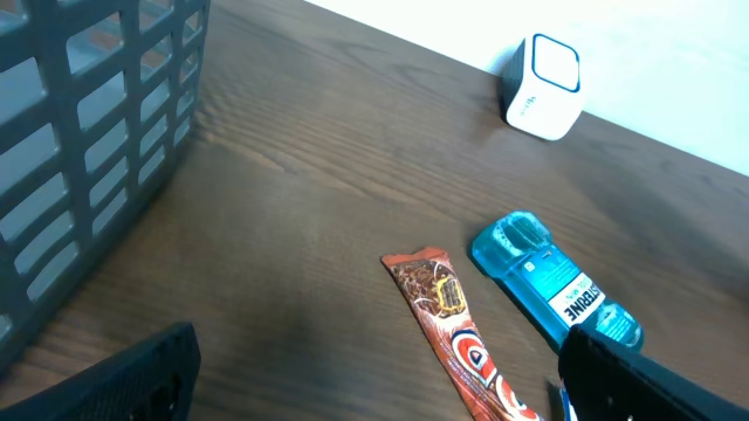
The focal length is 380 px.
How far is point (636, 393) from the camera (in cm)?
6.9
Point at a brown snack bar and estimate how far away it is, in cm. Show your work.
Pixel: (423, 273)
Endpoints: (436, 352), (476, 329)
Span in the image = √((476 − 436)² + (352 − 329)²) = 46 px
True span ≈ 3.2 cm
Depth = focal length × true span ÷ span in the image = 380 × 3.2 ÷ 46 = 26.4 cm
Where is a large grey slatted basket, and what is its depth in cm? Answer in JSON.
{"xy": [102, 56], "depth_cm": 12.7}
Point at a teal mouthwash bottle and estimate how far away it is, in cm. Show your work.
Pixel: (559, 298)
Endpoints: (532, 317), (581, 270)
Span in the image = √((581 − 532)² + (317 − 270)²) = 68 px
True span ≈ 5.4 cm
Depth = focal length × true span ÷ span in the image = 380 × 5.4 ÷ 68 = 30.2 cm
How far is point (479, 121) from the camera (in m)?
0.475
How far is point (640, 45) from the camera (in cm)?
55.0
